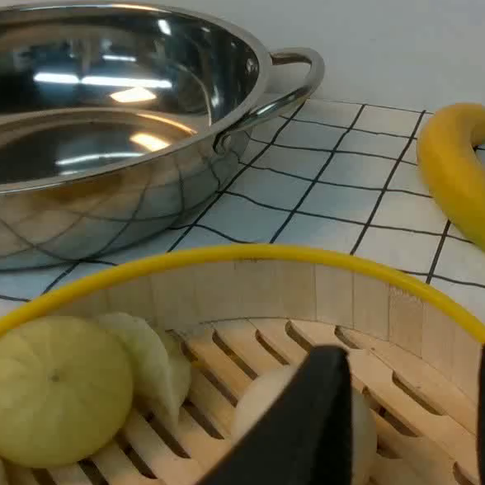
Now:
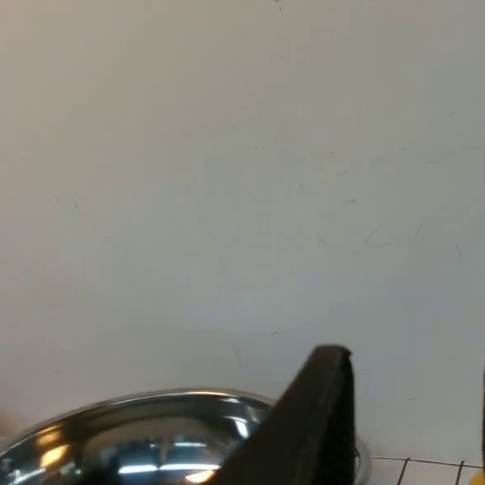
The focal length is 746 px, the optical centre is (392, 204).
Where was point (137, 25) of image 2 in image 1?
out of view
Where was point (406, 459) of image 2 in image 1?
[363, 104]
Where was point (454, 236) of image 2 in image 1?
out of view
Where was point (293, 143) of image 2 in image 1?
out of view
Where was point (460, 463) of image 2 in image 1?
[420, 112]
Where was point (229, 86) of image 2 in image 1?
out of view
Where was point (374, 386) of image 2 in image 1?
[332, 18]
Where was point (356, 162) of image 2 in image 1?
out of view
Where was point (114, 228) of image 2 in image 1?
out of view
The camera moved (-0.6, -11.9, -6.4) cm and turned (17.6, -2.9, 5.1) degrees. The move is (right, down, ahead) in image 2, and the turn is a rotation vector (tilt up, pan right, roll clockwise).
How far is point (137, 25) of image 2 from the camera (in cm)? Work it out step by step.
Same point in image 1: out of view, so can't triangulate
Estimated depth ≈ 59.8 cm
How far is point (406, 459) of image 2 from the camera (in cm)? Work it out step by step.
Same point in image 1: (363, 104)
Lens distortion: small
Corrected for the turn = (363, 104) rotated by (-17.6, 2.9, -5.1) degrees = (402, 336)
Shift in y = 336 - 459 = -123 px
Pixels from centre = 336 - 204 = 132 px
Depth = (focal length · move down - pixels from centre · move ahead) / shift = (746 · (-11.9) - 132 · (-6.4)) / (-123) = (-8877.4 - (-844.8)) / (-123) = -8032.6 / (-123) = 65.3 cm
